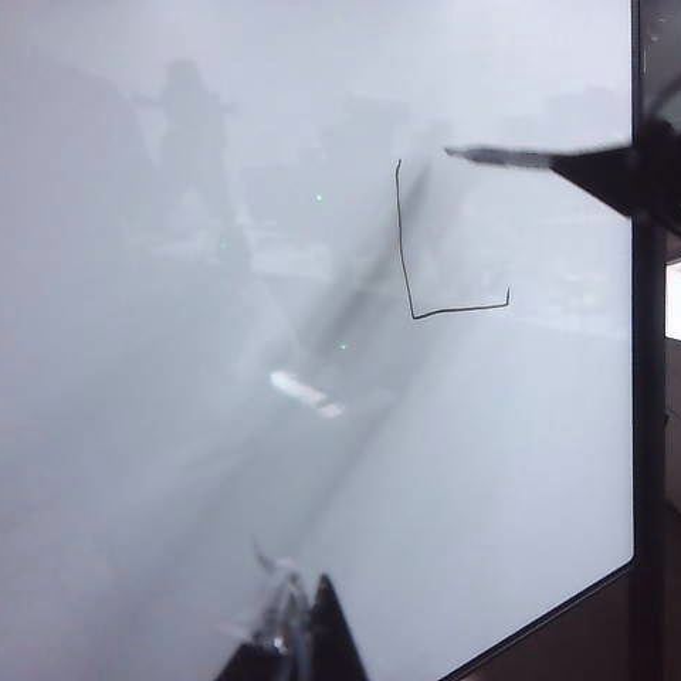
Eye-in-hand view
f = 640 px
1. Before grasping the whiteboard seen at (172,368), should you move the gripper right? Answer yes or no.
No
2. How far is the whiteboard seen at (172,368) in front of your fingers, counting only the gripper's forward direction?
The approach-axis offset between the TCP and the whiteboard seen at (172,368) is 31.8 cm.
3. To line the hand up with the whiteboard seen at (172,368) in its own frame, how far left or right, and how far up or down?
The sideways and vertical offset from the gripper's axis to the whiteboard seen at (172,368) is 13.0 cm left and 15.4 cm down.
